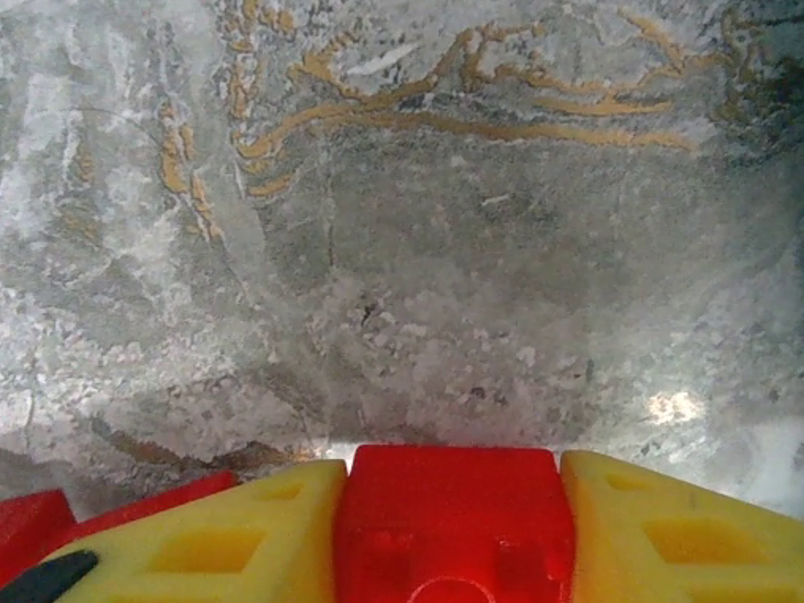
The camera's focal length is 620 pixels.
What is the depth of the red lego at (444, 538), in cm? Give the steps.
Real span ≈ 3.1 cm
Opposite edges: (334, 538), (573, 538)
Apparent span = 573 − 334 = 239 px
Distance = focal length × real span ÷ apparent span = 620 × 3.1 ÷ 239 = 8.0 cm
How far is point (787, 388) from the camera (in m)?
0.10
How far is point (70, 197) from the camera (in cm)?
9.4
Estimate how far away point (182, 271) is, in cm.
9.7
